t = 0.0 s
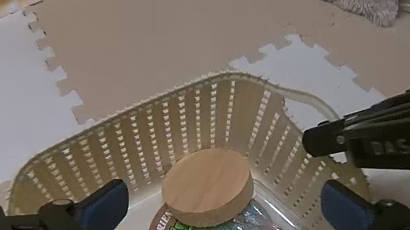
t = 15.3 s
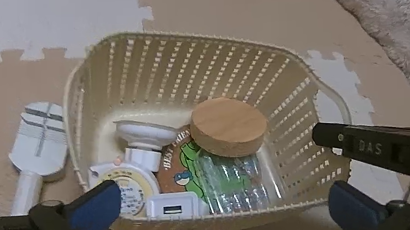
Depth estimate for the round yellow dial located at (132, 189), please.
235mm
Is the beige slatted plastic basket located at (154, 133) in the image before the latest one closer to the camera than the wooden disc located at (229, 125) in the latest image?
yep
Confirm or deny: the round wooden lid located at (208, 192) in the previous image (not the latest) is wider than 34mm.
yep
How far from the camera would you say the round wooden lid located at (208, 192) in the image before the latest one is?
227mm
